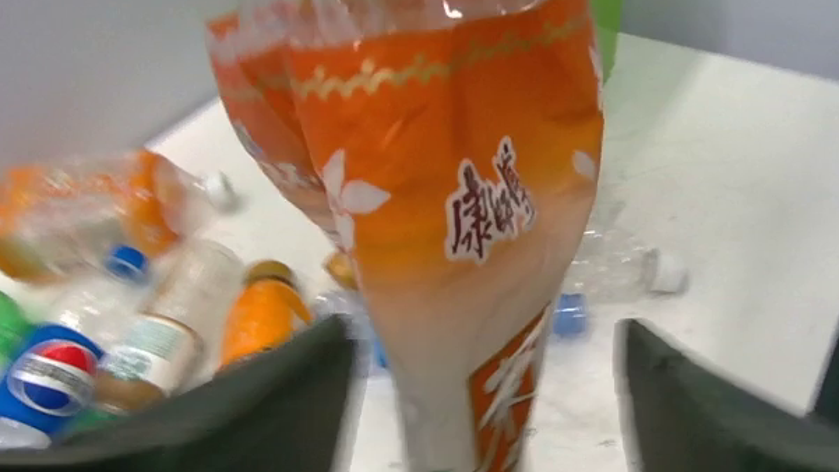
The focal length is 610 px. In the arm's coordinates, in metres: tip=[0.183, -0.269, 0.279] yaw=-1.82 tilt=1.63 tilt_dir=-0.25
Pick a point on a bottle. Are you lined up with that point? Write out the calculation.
Bottle: pixel (152, 360)
Going straight down, the gripper lands: below the picture
Error right in the picture ≈ -0.262 m
Error up in the picture ≈ 0.143 m
Picture right, in the arm's axes = (cos(yaw), sin(yaw)) = (cos(-1.82), sin(-1.82)) = (-0.247, -0.969)
Picture up, in the arm's axes = (-sin(yaw), cos(yaw)) = (0.969, -0.247)
Move = error right × picture right + error up × picture up = -0.262 × (-0.247, -0.969) + 0.143 × (0.969, -0.247) = (0.203, 0.219) m
New position = tip + move = (0.183, -0.269) + (0.203, 0.219) = (0.386, -0.050) m
Length of the move = √(0.203² + 0.219²) = 0.299 m
Lined up (within 0.02 m)? 0.299 ≥ 0.02, so no
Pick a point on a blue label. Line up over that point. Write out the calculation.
Blue label: pixel (41, 393)
Going straight down, the gripper lands: below the picture
Error right in the picture ≈ -0.334 m
Error up in the picture ≈ 0.118 m
Picture right, in the arm's axes = (cos(yaw), sin(yaw)) = (cos(-1.82), sin(-1.82)) = (-0.247, -0.969)
Picture up, in the arm's axes = (-sin(yaw), cos(yaw)) = (0.969, -0.247)
Move = error right × picture right + error up × picture up = -0.334 × (-0.247, -0.969) + 0.118 × (0.969, -0.247) = (0.197, 0.294) m
New position = tip + move = (0.183, -0.269) + (0.197, 0.294) = (0.380, 0.025) m
Length of the move = √(0.197² + 0.294²) = 0.354 m
Lined up before moving (within 0.02 m)? 0.354 ≥ 0.02, so no
